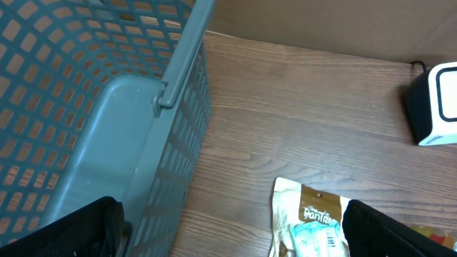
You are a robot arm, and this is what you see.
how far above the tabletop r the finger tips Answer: 33 centimeters
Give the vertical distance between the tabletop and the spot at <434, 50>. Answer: 4 centimeters
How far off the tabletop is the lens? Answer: 43 centimeters
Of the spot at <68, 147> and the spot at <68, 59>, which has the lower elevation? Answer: The spot at <68, 147>
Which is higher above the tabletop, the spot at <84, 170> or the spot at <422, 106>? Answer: The spot at <422, 106>
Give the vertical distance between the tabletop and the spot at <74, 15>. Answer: 18 centimeters
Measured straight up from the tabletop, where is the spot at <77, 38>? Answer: 15 centimeters
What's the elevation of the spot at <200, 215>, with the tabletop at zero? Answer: 0 centimeters
